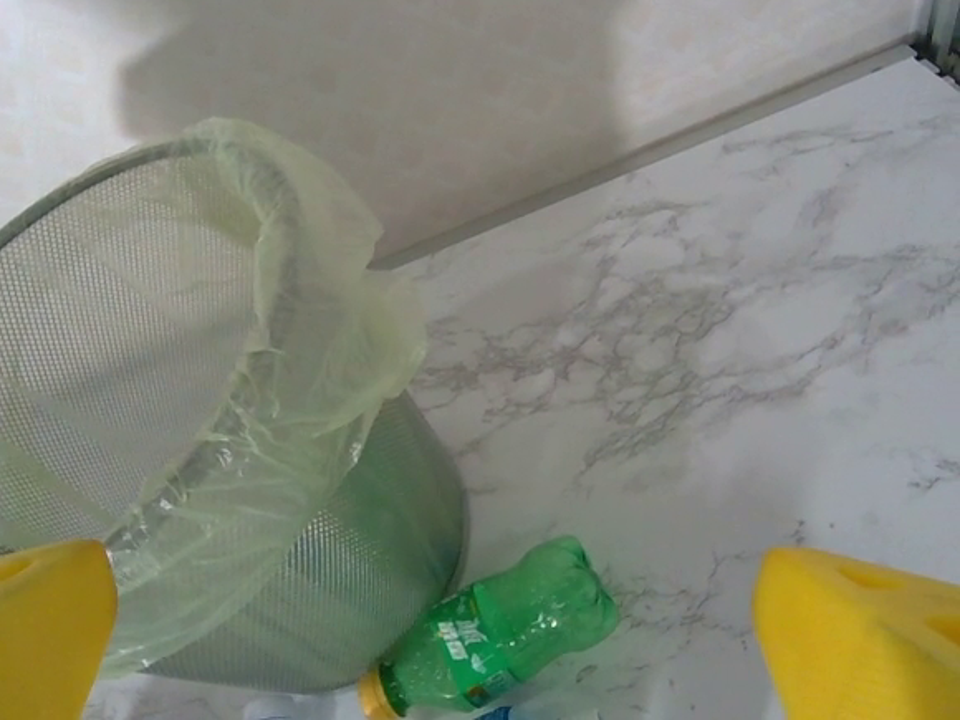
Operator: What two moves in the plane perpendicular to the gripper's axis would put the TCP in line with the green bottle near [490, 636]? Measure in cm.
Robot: right 3.1 cm; down 23.6 cm
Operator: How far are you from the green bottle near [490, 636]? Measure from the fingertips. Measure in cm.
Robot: 30.4 cm
